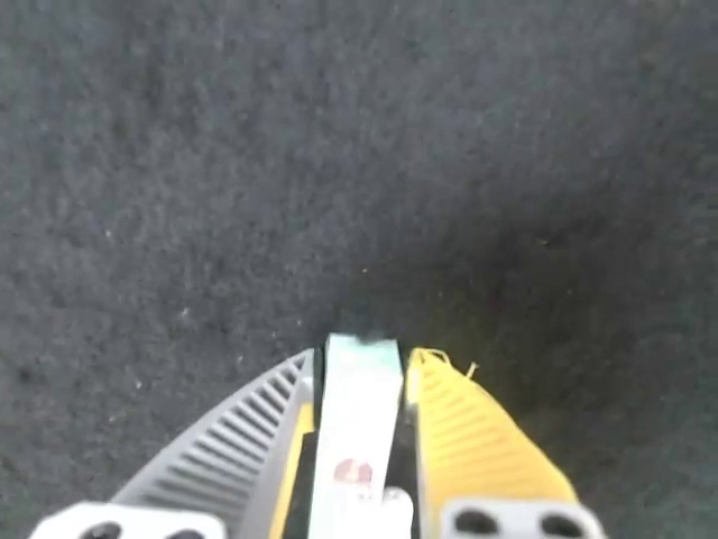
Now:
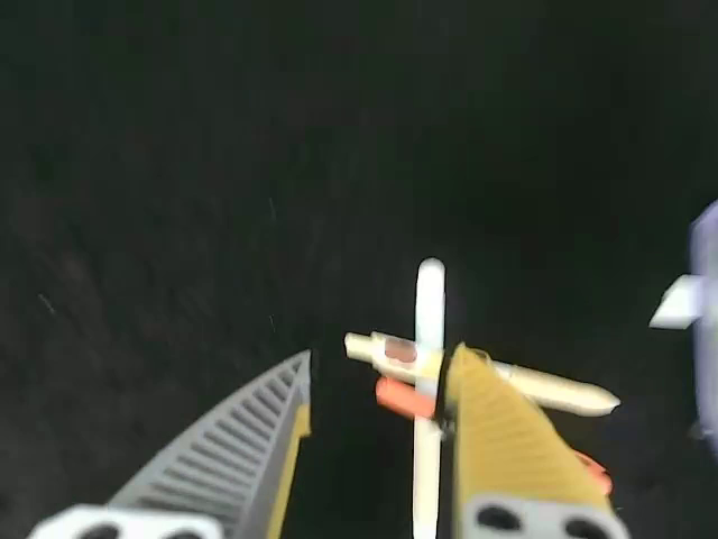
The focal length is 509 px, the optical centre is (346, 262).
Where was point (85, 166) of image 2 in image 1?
out of view
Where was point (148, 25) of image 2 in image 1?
out of view
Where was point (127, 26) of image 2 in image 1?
out of view
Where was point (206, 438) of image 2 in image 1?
on the gripper
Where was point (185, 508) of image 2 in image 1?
on the gripper
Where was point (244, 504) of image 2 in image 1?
on the gripper
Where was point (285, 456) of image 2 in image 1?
on the gripper
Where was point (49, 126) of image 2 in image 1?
out of view
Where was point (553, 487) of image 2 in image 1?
on the gripper
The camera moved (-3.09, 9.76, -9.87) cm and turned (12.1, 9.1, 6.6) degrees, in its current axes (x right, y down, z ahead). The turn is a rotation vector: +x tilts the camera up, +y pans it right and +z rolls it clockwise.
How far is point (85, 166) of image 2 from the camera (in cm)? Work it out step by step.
Same point in image 1: out of view, so can't triangulate
Depth: about 19.5 cm
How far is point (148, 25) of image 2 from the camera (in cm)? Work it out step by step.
Same point in image 1: out of view, so can't triangulate
Depth: about 18.7 cm
